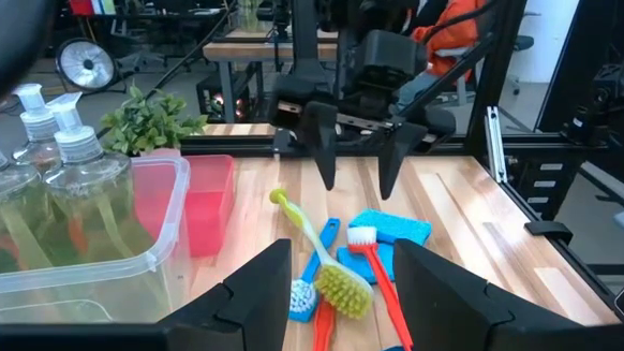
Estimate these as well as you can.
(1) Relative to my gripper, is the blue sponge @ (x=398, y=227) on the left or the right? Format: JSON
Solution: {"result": "right"}
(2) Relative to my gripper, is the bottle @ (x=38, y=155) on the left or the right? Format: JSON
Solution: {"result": "left"}
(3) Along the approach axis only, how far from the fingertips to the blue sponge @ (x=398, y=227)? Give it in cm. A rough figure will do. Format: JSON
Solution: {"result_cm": 32}
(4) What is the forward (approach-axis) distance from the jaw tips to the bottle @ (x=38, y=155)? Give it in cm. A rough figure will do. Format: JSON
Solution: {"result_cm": 18}
